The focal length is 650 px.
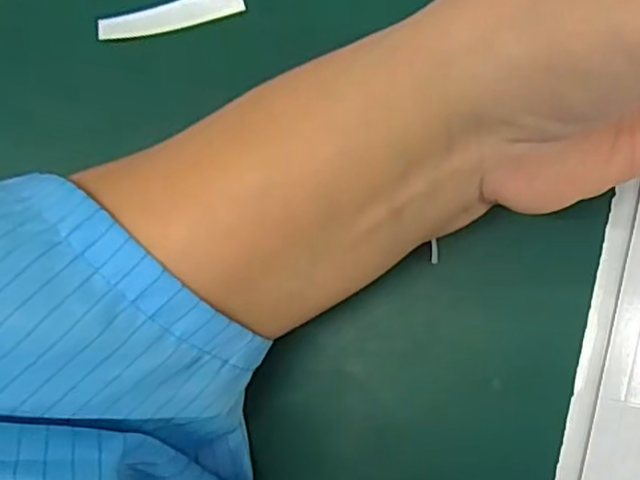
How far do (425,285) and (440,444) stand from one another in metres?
0.054

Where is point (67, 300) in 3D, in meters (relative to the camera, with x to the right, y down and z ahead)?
(-0.057, 0.016, 0.165)

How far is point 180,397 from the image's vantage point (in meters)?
0.182

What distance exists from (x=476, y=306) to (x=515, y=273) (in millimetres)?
16

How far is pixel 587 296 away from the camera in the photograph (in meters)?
0.193

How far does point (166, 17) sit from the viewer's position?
9.29 inches

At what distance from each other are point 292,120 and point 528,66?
56mm

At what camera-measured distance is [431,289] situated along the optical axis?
208 millimetres

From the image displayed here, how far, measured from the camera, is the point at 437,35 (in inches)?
5.89

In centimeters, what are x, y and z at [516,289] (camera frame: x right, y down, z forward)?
(6.4, 1.6, 20.2)

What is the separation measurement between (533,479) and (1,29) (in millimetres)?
231

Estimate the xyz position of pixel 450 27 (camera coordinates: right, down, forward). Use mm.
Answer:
(30, -44, 148)

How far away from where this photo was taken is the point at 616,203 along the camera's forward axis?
0.193 meters

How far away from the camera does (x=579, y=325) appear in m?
0.193

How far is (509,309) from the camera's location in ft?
0.662

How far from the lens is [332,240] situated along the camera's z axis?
0.169 meters
